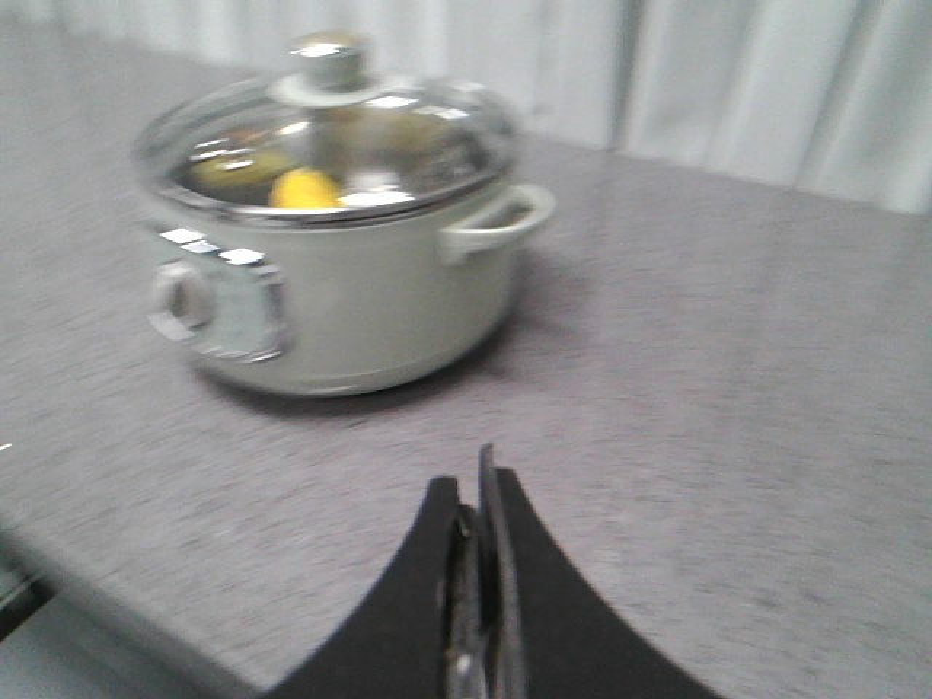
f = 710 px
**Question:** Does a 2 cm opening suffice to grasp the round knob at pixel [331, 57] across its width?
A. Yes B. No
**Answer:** B.

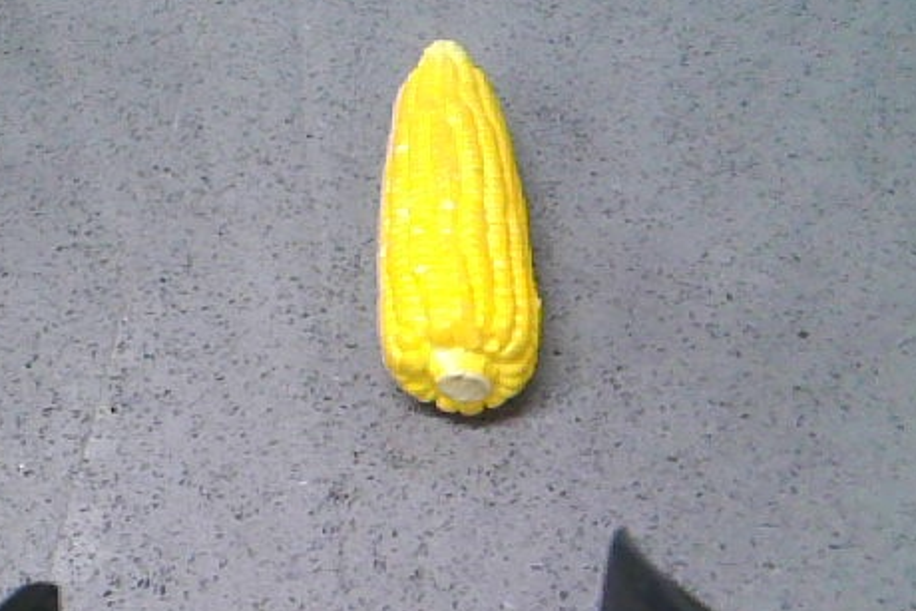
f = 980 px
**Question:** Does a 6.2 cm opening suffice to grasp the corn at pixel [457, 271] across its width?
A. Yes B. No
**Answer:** A.

